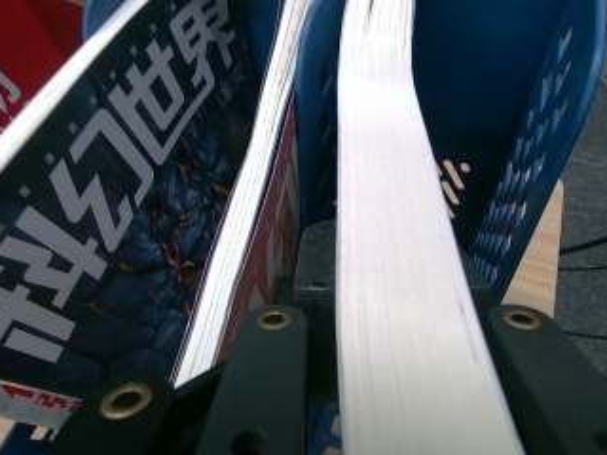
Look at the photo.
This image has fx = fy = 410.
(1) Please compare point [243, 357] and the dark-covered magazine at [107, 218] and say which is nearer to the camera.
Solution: Between the dark-covered magazine at [107, 218] and point [243, 357], the nearer to the camera turns out to be point [243, 357].
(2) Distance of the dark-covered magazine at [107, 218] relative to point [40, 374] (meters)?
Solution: The Euclidean distance from point [40, 374] to the dark-covered magazine at [107, 218] measures 0.057 meters.
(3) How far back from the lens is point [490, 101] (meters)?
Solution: The depth of point [490, 101] is 0.206 meters.
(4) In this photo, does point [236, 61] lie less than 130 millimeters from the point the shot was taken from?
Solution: no
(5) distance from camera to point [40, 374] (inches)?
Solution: The camera sees point [40, 374] at a depth of 5.7 inches.
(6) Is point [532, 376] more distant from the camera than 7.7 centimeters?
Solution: no
